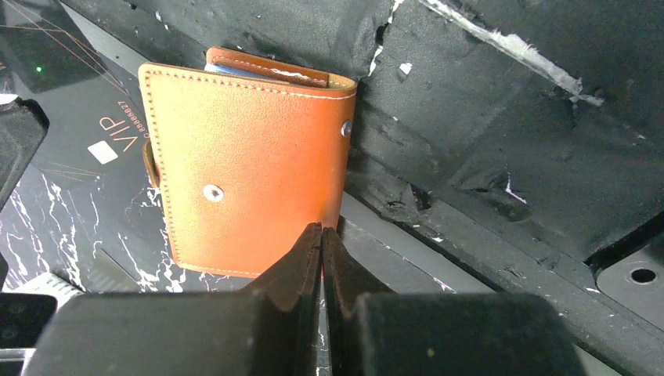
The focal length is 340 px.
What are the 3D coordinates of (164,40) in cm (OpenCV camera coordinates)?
(-7.9, -7.3, 16.3)

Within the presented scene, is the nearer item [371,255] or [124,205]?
[371,255]

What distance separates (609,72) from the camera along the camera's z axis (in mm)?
96

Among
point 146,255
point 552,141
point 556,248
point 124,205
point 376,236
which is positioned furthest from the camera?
point 146,255

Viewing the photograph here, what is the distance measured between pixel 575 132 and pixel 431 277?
0.088 metres

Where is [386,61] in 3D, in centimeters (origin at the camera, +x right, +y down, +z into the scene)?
(2.2, -4.7, 12.4)

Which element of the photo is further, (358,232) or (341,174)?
(358,232)

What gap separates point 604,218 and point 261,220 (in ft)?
0.436

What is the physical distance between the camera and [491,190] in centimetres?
13.3

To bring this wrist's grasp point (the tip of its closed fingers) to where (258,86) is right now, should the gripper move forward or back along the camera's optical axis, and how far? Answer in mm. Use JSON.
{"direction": "back", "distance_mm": 29}

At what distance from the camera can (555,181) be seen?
12.0 centimetres

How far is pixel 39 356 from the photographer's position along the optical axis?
0.099ft

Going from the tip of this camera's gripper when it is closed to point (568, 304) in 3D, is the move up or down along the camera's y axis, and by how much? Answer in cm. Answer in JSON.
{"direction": "down", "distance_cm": 3.2}

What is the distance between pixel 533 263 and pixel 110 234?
1.015 feet

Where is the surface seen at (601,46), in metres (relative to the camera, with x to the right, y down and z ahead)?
(0.078, -0.041, 0.094)

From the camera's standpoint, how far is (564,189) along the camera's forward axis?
120 millimetres

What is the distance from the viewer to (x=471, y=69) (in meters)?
0.113

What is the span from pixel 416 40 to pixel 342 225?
0.092m

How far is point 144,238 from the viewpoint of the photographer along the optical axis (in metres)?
0.265

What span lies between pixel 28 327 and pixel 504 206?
0.286 meters

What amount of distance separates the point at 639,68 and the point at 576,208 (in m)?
0.050

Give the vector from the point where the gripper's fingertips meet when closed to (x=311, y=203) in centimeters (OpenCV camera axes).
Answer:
(-0.4, -1.3, -0.3)

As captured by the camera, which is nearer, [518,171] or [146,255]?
[518,171]

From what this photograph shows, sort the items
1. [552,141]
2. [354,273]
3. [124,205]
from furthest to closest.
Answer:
1. [124,205]
2. [552,141]
3. [354,273]

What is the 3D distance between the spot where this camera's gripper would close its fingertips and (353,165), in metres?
0.034

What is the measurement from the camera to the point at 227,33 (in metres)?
0.146

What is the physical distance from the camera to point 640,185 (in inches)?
4.29
